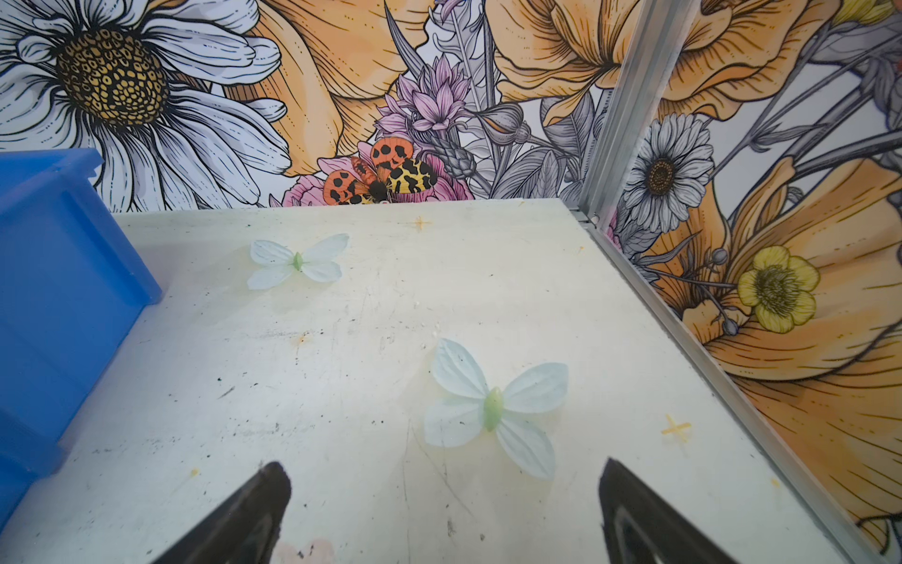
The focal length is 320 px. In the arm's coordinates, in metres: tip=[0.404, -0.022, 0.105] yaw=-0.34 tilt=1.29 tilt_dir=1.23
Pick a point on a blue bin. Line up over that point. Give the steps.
Blue bin: at (80, 286)
Going straight down, the gripper lands at: (436, 556)
Gap right in the picture ≈ -0.250 m
Gap up in the picture ≈ 0.131 m
Picture right, in the arm's axes = (cos(yaw), sin(yaw)) = (cos(-0.34), sin(-0.34)) = (0.943, -0.333)
Picture up, in the arm's axes = (-sin(yaw), cos(yaw)) = (0.333, 0.943)
Move = gap right · picture right + gap up · picture up = -0.250 · (0.943, -0.333) + 0.131 · (0.333, 0.943) = (-0.192, 0.207) m
Goal = tip + move = (0.404, -0.022) + (-0.192, 0.207) = (0.212, 0.185) m
Distance to move = √((-0.192)² + 0.207²) = 0.282 m
Lined up already (within 0.02 m)? 0.282 ≥ 0.02, so no
